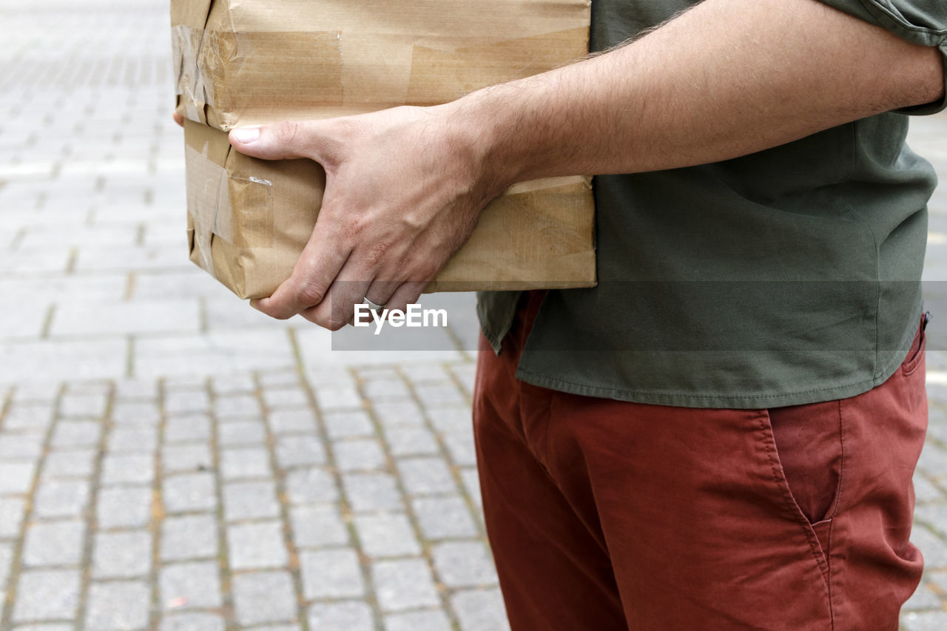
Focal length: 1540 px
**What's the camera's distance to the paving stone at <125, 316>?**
about 304.5 cm

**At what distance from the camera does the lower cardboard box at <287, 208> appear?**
about 101.6 cm

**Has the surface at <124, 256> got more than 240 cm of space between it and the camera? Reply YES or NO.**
YES

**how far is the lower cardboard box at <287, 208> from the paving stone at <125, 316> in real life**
about 210.8 cm

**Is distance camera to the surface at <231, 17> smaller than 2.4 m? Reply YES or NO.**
YES

